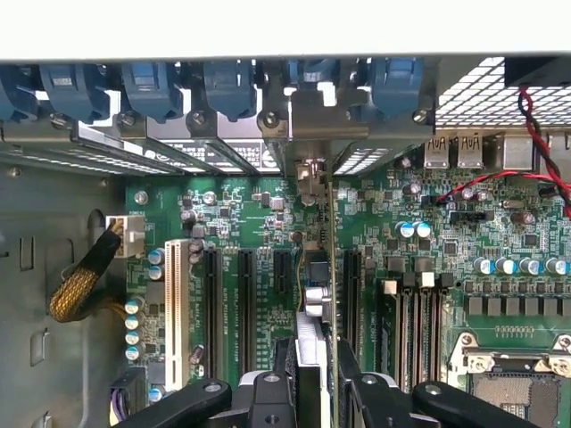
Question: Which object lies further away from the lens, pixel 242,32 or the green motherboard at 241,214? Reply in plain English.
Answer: Comparing how far pixel 242,32 and the green motherboard at 241,214 are from the camera, the farther is the green motherboard at 241,214.

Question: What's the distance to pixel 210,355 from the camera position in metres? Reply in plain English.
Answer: The z-distance from the camera to pixel 210,355 is 0.21m.

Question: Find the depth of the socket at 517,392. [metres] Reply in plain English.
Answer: From the look of it, the socket at 517,392 is 0.20m from the camera.

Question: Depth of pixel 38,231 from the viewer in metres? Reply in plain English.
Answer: The distance between the lens and pixel 38,231 is 0.15m.

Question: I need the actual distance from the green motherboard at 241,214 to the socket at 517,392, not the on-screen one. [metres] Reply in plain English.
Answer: Measured point to point, the green motherboard at 241,214 and the socket at 517,392 are 0.19m apart.

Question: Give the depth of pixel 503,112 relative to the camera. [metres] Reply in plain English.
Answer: Seen from the camera, pixel 503,112 lies at a depth of 0.14m.

